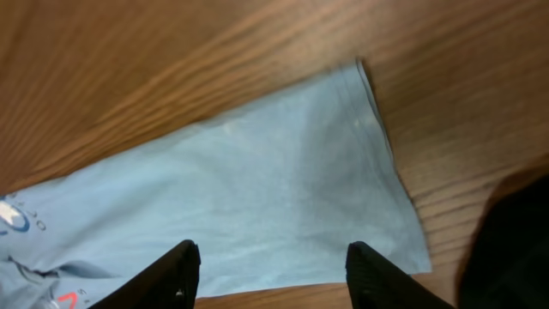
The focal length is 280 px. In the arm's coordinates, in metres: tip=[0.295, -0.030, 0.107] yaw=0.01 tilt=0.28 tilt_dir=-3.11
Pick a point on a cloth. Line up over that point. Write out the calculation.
Cloth: pixel (268, 184)
Where the gripper would land: (318, 137)
Error right in the picture ~ -0.037 m
Error up in the picture ~ -0.045 m
Picture right, in the arm's axes = (cos(yaw), sin(yaw)) = (cos(0.01), sin(0.01)) = (1.000, 0.010)
Picture up, in the arm's axes = (-sin(yaw), cos(yaw)) = (-0.010, 1.000)
Move = error right * picture right + error up * picture up = -0.037 * (1.000, 0.010) + (-0.045) * (-0.010, 1.000) = (-0.037, -0.045) m
Target = tip + move = (0.295, -0.030) + (-0.037, -0.045) = (0.258, -0.075) m
Length of the move = sqrt((-0.037)**2 + (-0.045)**2) = 0.058 m
Lined up to begin with (within 0.02 m)? 0.058 >= 0.02, so no
